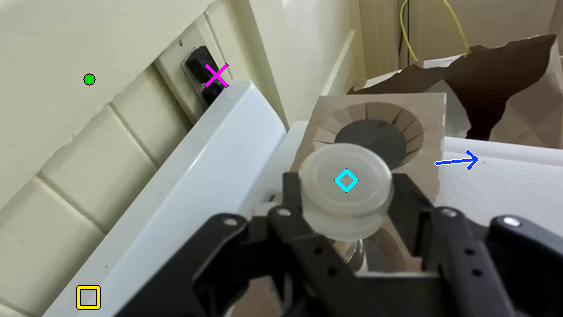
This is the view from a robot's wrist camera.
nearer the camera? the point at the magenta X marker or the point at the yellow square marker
The point at the yellow square marker is closer to the camera.
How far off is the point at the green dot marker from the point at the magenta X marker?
I get 148 mm.
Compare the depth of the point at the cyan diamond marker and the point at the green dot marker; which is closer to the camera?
The point at the cyan diamond marker is in front.
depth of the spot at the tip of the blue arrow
The camera is 331 mm from the spot at the tip of the blue arrow.
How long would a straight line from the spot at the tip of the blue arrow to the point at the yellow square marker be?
About 350 mm apart.
